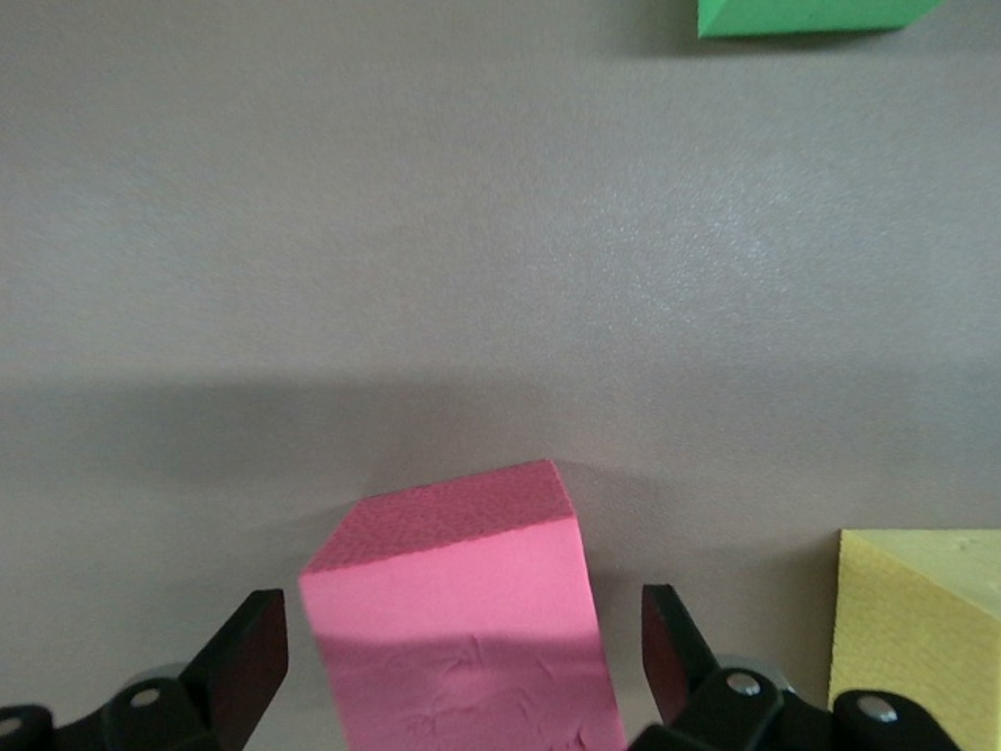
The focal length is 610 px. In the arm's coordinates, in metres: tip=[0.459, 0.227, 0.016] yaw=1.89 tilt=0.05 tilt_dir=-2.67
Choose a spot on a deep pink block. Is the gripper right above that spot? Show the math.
Deep pink block: at (455, 628)
Going straight down, the gripper lands at: (464, 598)
Error right in the image ≈ 0.001 m
Error up in the image ≈ 0.010 m, after correcting for the viewing angle (in raw pixels, the point is below the landing spot)
Image right, in the arm's axes = (cos(yaw), sin(yaw)) = (cos(1.89), sin(1.89)) = (-0.314, 0.949)
Image up, in the arm's axes = (-sin(yaw), cos(yaw)) = (-0.949, -0.314)
Move = error right × image right + error up × image up = 0.001 × (-0.314, 0.949) + 0.010 × (-0.949, -0.314) = (-0.010, -0.002) m
Goal = tip + move = (0.459, 0.227) + (-0.010, -0.002) = (0.449, 0.225) m
Distance to move = √((-0.010)² + (-0.002)²) = 0.010 m
Lined up (within 0.02 m)? 0.010 < 0.02, so yes
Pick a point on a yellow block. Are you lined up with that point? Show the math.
Yellow block: at (915, 628)
Going straight down, the gripper lands at: (464, 598)
Error right in the image ≈ 0.117 m
Error up in the image ≈ -0.006 m
Image right, in the arm's axes = (cos(yaw), sin(yaw)) = (cos(1.89), sin(1.89)) = (-0.314, 0.949)
Image up, in the arm's axes = (-sin(yaw), cos(yaw)) = (-0.949, -0.314)
Move = error right × image right + error up × image up = 0.117 × (-0.314, 0.949) + (-0.006) × (-0.949, -0.314) = (-0.031, 0.113) m
Goal = tip + move = (0.459, 0.227) + (-0.031, 0.113) = (0.428, 0.340) m
Distance to move = √((-0.031)² + 0.113²) = 0.117 m
Lined up (within 0.02 m)? 0.117 ≥ 0.02, so no
